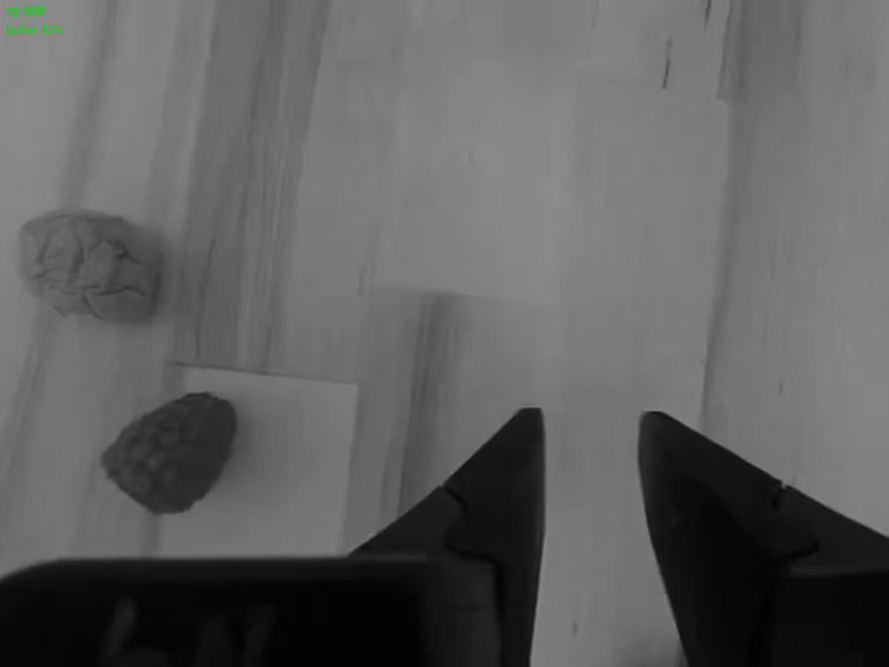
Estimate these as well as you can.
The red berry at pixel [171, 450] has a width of 2.8 centimeters.
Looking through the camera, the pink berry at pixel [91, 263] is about 12.6 centimeters away.
